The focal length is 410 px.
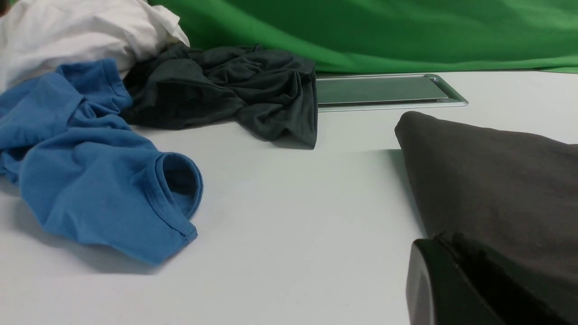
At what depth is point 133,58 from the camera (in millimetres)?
527

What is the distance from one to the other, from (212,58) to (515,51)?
18.95 inches

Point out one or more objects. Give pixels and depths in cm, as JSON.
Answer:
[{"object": "shirt", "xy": [496, 180], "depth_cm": 35.1}]

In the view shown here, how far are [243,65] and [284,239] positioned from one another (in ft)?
0.959

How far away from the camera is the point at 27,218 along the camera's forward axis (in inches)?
14.47

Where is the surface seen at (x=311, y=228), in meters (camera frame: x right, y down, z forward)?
(0.018, 0.052, 0.352)

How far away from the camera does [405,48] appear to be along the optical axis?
647mm

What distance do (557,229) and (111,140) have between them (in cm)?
38.1

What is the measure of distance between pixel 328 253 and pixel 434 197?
0.354ft

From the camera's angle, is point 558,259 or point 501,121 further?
point 501,121

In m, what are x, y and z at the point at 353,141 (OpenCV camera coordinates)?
(0.074, -0.031, 0.479)

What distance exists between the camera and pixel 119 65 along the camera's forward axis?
1.681ft

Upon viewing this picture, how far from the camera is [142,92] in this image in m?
0.490

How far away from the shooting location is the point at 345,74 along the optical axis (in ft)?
2.173

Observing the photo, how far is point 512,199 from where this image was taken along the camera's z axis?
334 millimetres

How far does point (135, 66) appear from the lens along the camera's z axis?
0.535 m

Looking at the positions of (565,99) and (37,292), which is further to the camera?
(565,99)
